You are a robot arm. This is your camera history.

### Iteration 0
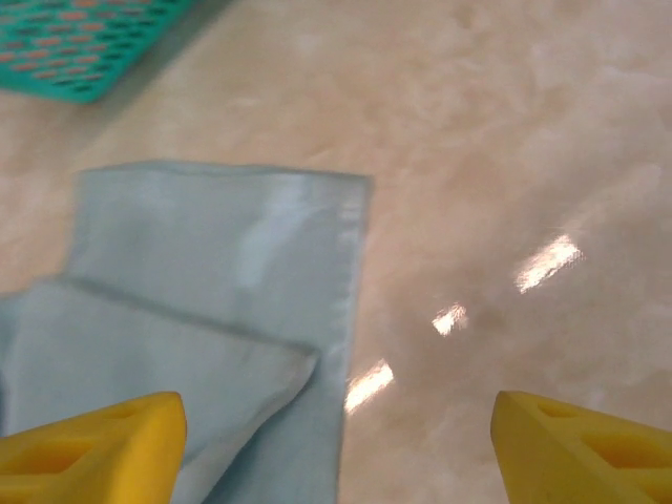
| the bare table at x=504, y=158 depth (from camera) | 204mm |

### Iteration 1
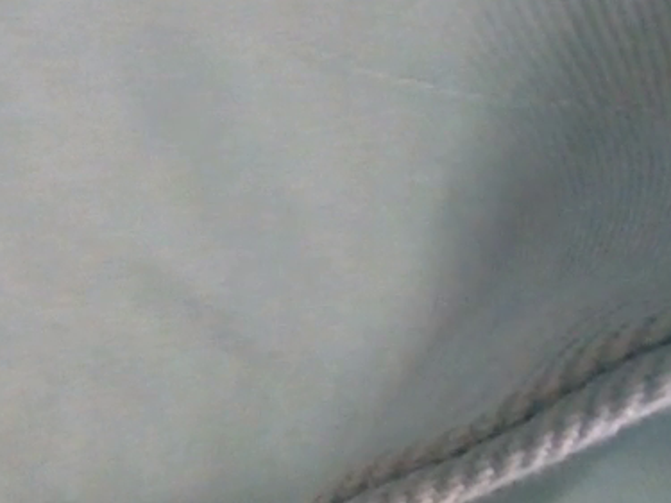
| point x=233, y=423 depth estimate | 163mm |
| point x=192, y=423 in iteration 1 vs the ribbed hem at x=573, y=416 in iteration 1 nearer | the ribbed hem at x=573, y=416 in iteration 1 |

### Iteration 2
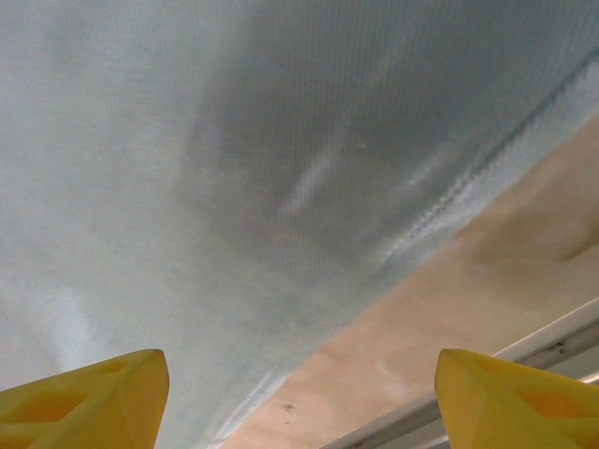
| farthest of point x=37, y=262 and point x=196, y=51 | point x=37, y=262 |
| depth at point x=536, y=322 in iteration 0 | 192mm |
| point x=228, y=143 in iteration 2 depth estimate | 104mm |
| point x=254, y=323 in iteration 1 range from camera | 144mm |
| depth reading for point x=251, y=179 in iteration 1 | 126mm |
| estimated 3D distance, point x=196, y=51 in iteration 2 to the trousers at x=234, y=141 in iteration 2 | 24mm |
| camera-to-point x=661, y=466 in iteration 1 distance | 106mm |
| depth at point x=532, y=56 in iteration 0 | 203mm |
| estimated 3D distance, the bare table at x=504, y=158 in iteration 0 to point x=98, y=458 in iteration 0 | 201mm |
